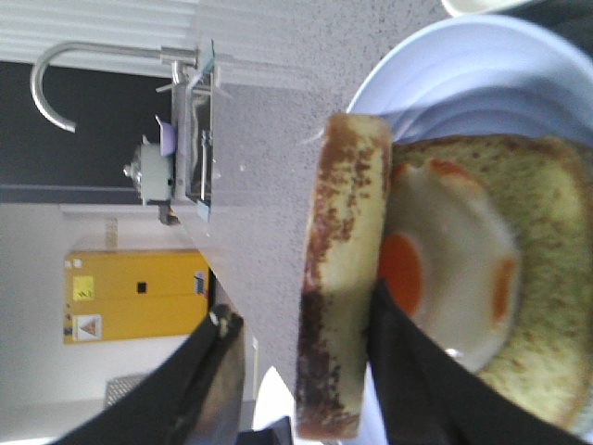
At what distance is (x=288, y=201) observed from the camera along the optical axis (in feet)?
1.384

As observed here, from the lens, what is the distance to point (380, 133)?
4.79 inches

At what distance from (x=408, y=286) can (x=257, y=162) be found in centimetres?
38.4

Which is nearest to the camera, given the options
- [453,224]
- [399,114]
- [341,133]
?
[341,133]

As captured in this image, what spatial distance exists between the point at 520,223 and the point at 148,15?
1257mm

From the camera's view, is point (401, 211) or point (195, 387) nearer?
point (195, 387)

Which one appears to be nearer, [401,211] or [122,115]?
[401,211]

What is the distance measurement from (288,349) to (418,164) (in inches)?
11.33

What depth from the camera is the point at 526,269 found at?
135 mm

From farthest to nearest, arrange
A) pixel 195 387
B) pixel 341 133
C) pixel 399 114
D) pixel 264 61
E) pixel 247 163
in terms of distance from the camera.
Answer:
pixel 247 163, pixel 264 61, pixel 399 114, pixel 341 133, pixel 195 387

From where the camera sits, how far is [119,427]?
0.066 metres

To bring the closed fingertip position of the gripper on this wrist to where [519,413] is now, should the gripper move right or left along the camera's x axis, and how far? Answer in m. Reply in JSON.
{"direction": "right", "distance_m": 0.029}

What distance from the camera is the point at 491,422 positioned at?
6.4cm

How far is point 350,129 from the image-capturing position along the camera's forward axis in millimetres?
122

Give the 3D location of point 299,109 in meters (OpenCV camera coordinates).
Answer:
(0.005, -0.089, 0.399)

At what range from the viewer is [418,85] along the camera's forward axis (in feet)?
0.680

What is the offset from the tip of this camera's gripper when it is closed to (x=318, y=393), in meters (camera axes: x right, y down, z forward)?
(0.004, 0.016, 0.005)

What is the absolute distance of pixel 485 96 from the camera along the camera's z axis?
190mm

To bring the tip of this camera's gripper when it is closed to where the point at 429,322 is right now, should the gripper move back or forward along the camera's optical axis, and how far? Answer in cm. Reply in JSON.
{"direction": "forward", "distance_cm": 4.5}

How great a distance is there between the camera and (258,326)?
1.699 ft

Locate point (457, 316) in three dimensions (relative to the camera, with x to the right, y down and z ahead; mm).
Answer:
(54, 34, 151)

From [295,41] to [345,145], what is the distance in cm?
32.3

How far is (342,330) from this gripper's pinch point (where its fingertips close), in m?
0.010

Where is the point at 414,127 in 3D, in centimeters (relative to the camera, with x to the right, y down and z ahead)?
(6.2, -4.3, 23.6)

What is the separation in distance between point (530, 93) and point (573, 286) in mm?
77

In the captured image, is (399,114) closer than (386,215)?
No

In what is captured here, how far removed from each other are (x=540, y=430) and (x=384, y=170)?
72mm
